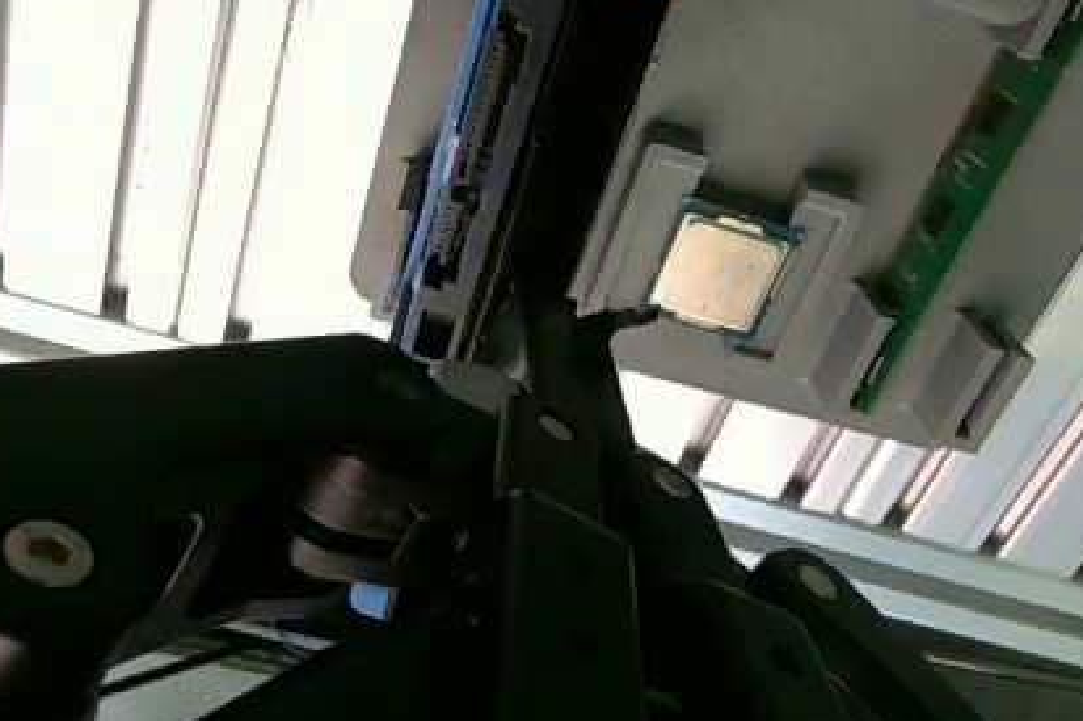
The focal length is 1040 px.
**the processor chip, width
Report lengths in cm. Return JSON.**
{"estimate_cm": 3.3}

**What's nearer the camera in this picture, the green memory stick or the disk? Return JSON.**
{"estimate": "disk"}

**Compute the depth of the processor chip in camera coordinates. Report lengths in cm. Return JSON.**
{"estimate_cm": 29.8}

